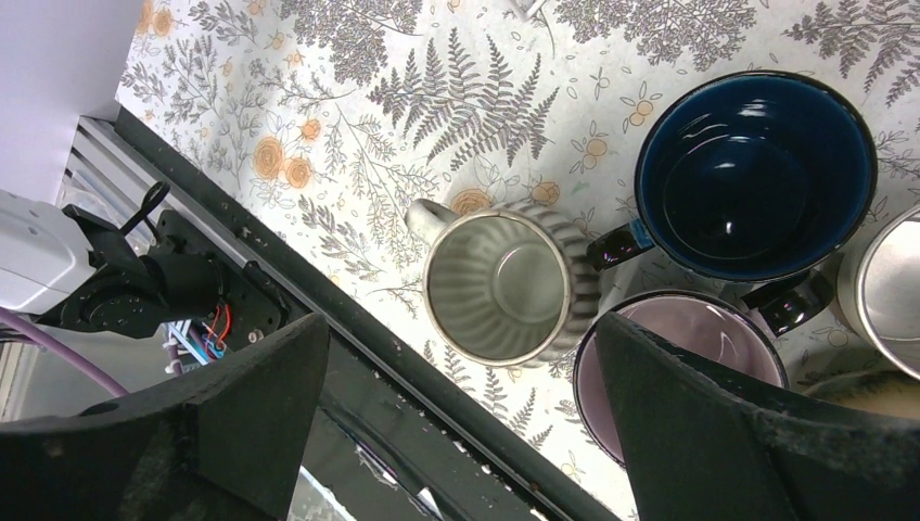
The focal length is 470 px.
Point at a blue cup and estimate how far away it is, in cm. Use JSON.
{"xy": [758, 165], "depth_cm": 26.0}
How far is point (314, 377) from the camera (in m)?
0.135
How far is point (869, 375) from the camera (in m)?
0.208
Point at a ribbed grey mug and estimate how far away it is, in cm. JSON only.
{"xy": [512, 292], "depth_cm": 32.8}
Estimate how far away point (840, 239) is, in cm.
18.2
